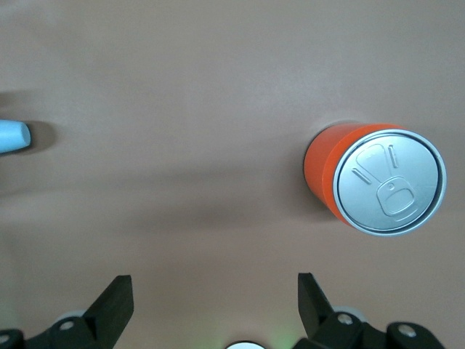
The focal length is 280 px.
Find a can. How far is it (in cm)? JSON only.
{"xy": [378, 174], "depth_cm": 42.6}
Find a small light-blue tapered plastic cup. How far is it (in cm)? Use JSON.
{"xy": [15, 134], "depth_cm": 55.2}
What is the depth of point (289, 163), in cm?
62.5
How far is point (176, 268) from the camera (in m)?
0.69
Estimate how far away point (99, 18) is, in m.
0.59
